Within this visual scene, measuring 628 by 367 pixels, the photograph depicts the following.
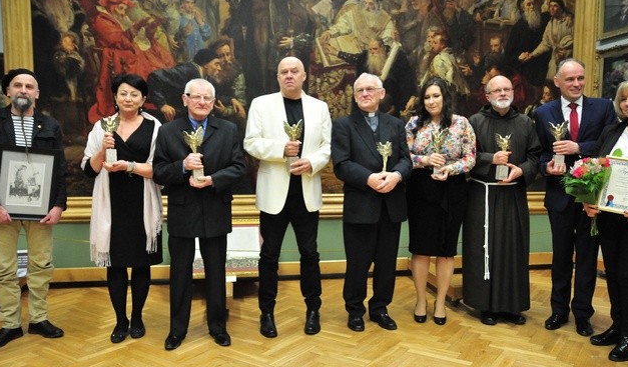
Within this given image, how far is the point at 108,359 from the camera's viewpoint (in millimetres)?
3569

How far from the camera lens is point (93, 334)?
13.5 ft

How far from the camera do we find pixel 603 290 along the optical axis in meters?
5.53

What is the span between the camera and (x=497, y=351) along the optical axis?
3741mm

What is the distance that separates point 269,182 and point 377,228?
1.03 metres

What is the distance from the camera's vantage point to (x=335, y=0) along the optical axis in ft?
19.4

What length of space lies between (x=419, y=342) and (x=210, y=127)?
7.96 ft

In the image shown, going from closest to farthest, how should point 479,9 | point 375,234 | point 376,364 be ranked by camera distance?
1. point 376,364
2. point 375,234
3. point 479,9

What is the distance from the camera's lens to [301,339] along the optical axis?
399cm

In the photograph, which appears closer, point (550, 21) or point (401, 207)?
point (401, 207)

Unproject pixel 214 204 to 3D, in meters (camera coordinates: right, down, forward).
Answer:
(-0.76, 0.16, 3.66)

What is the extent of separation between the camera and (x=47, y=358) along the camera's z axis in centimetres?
360

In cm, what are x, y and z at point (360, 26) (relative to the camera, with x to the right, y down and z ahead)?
(58, -197, 599)

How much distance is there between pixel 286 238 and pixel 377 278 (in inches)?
86.3

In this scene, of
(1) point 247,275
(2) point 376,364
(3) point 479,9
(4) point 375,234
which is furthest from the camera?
(3) point 479,9

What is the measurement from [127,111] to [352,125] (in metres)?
1.80

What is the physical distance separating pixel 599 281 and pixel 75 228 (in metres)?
6.47

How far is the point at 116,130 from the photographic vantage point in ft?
12.0

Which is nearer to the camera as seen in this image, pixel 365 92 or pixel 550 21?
pixel 365 92

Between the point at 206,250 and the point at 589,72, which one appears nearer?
the point at 206,250

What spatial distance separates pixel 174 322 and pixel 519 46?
5.56 m

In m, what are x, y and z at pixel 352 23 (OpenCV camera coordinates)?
(0.47, -2.00, 5.97)

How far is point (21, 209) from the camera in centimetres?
379
